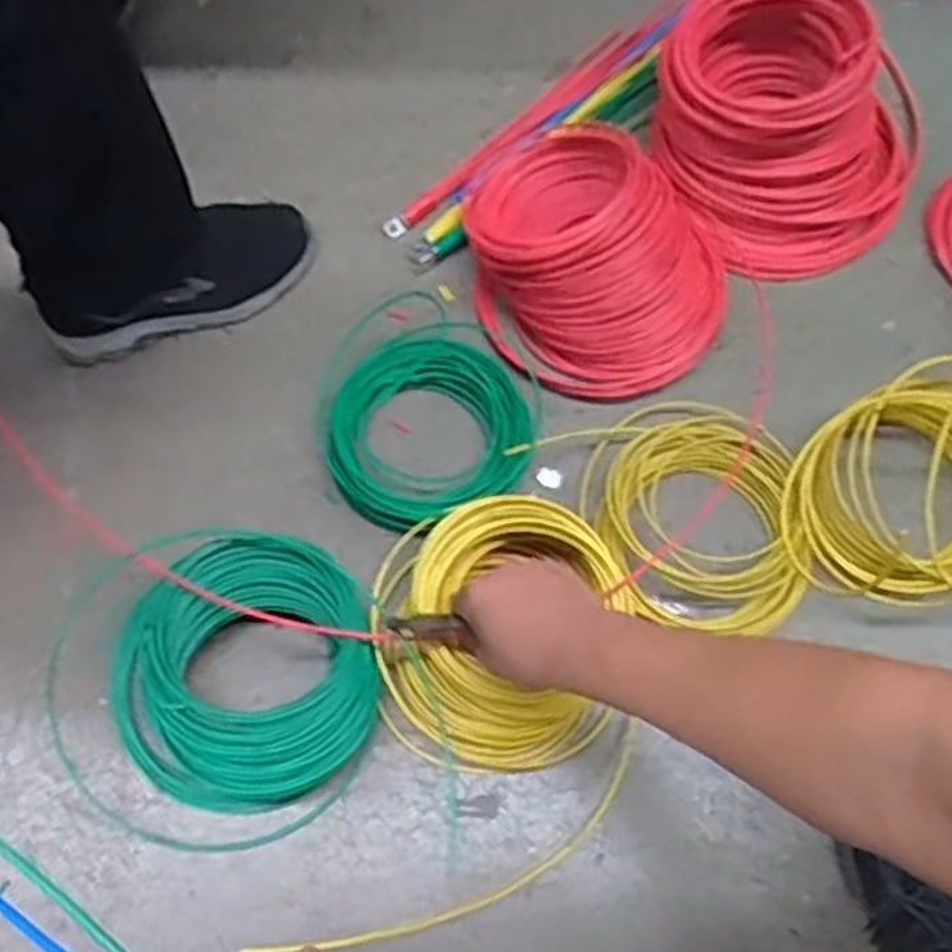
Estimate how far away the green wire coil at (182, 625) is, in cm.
74.9
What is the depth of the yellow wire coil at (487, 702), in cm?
75.8
